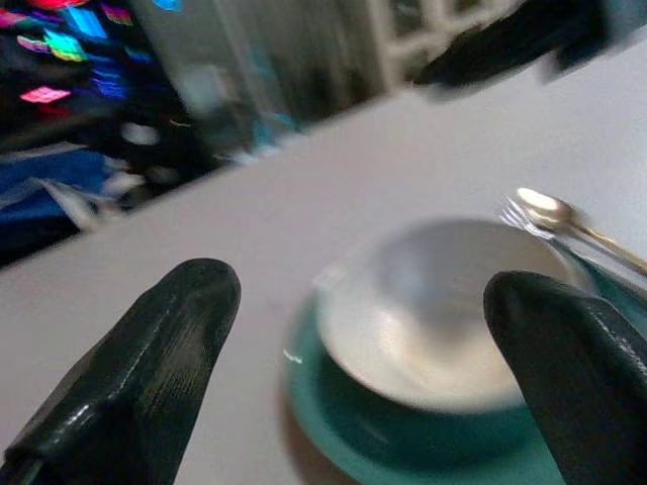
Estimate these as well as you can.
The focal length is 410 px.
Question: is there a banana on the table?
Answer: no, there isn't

Question: Which is farther from the spot the photo was taken from, the spot at <338, 300> or the spot at <225, 298>?
Answer: The spot at <338, 300>

Question: What's the depth of the bowl located at <444, 313> in this frame?
Answer: Roughly 29.9 centimetres

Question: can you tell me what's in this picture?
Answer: a blurry, tilted view of a pale table with a whitish bowl on a teal dish, a fork and spoon beside it, and dark gripper fingers in front.

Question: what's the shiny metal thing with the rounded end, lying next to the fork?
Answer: a spoon

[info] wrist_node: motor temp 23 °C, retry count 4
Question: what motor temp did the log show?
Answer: 23 °c

